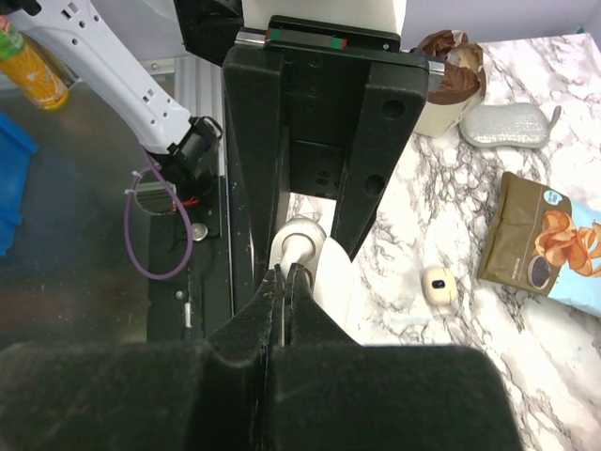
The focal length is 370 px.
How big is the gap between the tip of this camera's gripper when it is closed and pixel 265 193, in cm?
3.7

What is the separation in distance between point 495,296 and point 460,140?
275 mm

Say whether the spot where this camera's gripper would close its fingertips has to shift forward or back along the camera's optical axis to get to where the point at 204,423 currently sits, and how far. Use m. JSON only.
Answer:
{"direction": "back", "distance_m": 0.109}

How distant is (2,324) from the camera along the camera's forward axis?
0.538 metres

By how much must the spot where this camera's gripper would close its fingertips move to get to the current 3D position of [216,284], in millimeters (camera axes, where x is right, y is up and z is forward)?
(-125, -66, 409)

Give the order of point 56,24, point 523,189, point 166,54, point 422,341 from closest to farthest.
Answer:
point 56,24 → point 422,341 → point 523,189 → point 166,54

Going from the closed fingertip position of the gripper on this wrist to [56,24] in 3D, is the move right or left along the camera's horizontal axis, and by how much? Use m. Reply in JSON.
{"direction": "left", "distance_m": 0.222}

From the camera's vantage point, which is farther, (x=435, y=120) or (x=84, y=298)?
(x=435, y=120)

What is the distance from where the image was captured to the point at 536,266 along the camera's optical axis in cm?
51.9

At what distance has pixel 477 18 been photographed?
0.712 m

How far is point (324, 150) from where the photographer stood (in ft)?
0.582

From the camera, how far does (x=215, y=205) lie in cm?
60.1

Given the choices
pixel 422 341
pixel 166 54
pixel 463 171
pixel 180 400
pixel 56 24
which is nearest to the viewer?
pixel 180 400

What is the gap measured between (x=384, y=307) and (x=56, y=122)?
2.173ft

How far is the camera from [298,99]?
5.93 inches

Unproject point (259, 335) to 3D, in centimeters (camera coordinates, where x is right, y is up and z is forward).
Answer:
(-1.0, -2.4, 8.2)

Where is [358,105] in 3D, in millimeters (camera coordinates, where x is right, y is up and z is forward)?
(22, 49, 148)

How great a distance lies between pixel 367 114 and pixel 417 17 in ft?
2.273

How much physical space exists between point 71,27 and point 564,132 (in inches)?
29.52

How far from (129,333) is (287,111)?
491 millimetres

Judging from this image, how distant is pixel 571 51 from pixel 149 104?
2.592 feet

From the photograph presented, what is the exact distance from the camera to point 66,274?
22.20 inches

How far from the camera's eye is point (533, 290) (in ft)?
1.653

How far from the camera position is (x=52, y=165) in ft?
2.083

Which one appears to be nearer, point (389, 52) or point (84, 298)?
point (389, 52)

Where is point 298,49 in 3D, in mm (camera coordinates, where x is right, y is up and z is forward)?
(-2, 63, 129)

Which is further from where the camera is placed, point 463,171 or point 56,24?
point 463,171
